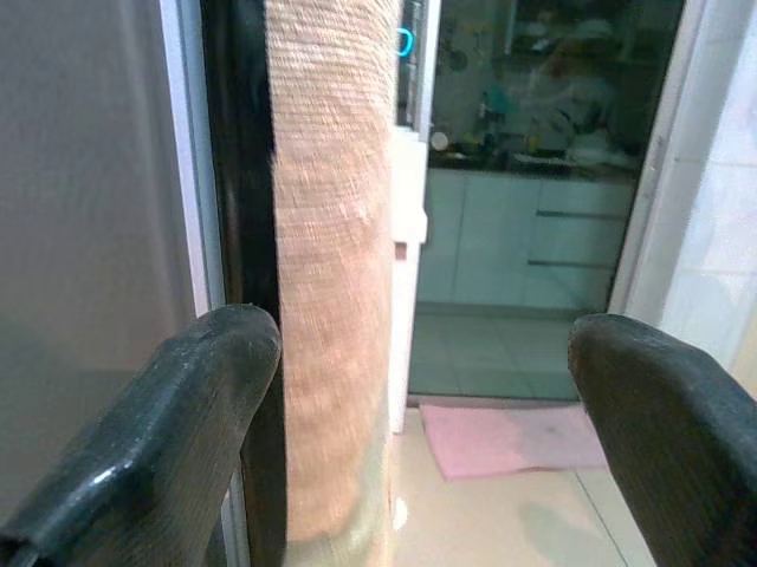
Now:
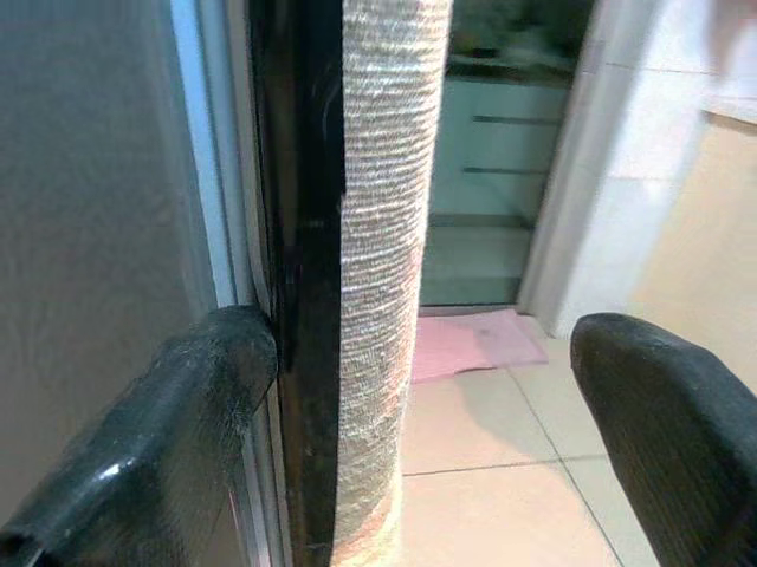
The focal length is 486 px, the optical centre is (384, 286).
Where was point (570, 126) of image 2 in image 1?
[638, 219]
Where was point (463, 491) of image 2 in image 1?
out of view
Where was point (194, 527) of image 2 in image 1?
on the gripper
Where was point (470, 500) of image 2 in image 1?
out of view
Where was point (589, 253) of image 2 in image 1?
hidden
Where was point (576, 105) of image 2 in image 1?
[643, 199]
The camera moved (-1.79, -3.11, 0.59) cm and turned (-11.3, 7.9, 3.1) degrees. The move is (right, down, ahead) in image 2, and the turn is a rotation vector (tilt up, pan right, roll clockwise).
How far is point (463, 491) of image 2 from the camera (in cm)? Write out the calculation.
Same point in image 1: out of view, so can't triangulate
Estimated depth ~ 94.9 cm
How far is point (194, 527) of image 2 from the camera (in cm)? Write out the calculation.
Same point in image 1: it moves with the camera, so can't triangulate
Estimated depth ~ 6.9 cm
